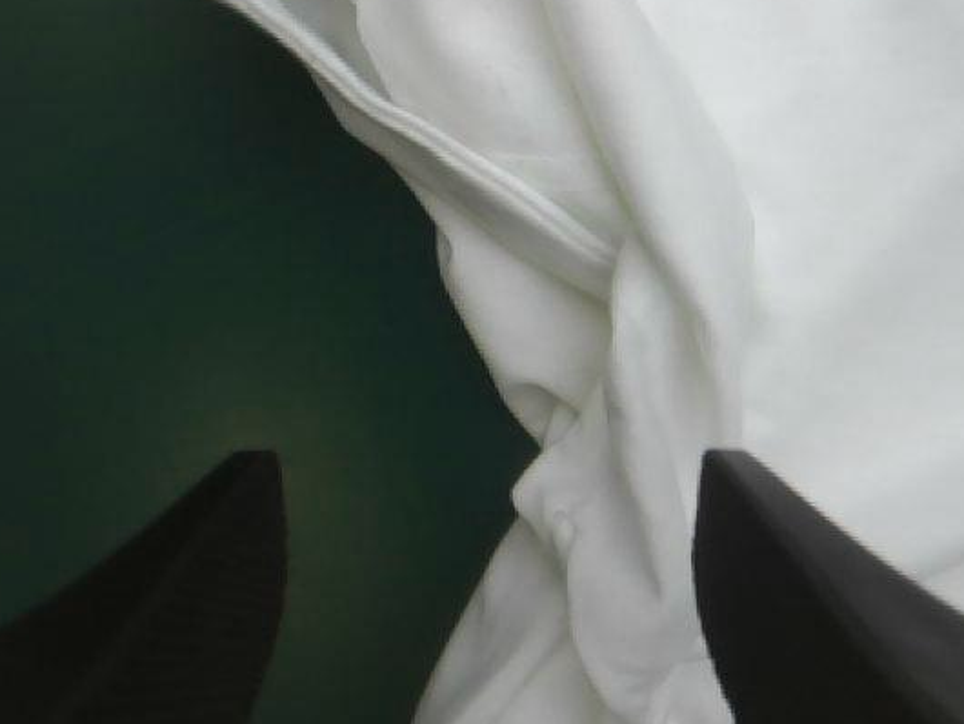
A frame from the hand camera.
Is 20 centimetres more than the distance from the fingertips to the T-shirt at [823, 159]? (Y/N) -> Y.
